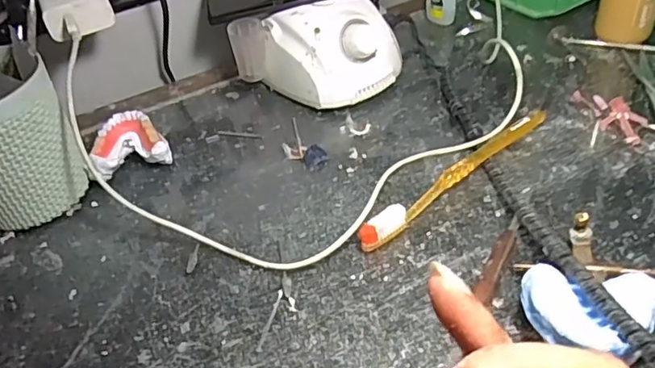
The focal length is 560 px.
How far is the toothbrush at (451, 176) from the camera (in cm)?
41.4
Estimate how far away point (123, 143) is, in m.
0.452
